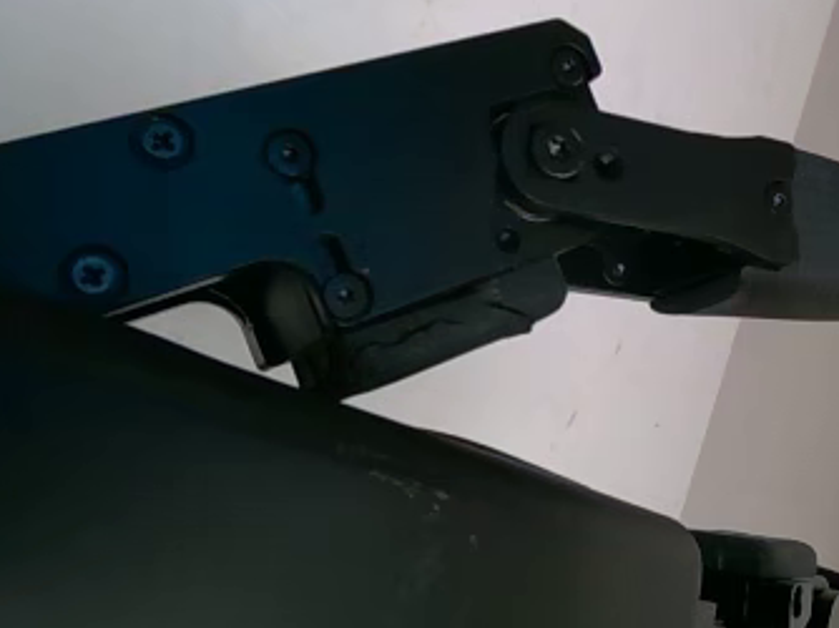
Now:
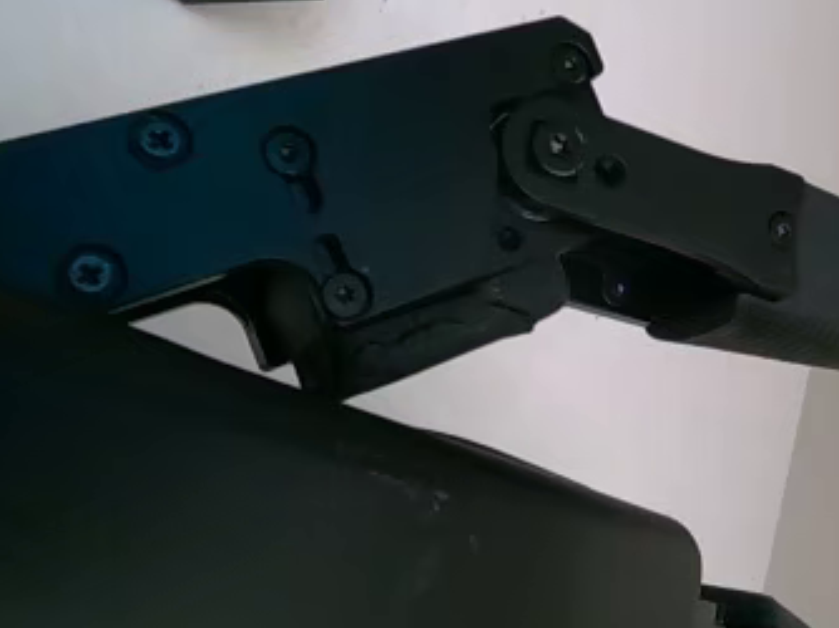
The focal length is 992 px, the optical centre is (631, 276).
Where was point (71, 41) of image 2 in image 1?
out of view
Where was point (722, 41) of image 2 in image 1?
out of view
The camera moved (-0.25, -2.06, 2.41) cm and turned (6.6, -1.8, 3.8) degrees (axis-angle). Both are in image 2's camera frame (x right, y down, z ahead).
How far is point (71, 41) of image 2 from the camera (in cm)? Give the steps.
In image 1: out of view, so can't triangulate
Estimated depth: about 19.6 cm
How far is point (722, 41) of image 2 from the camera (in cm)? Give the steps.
In image 1: out of view, so can't triangulate
Estimated depth: about 48.3 cm
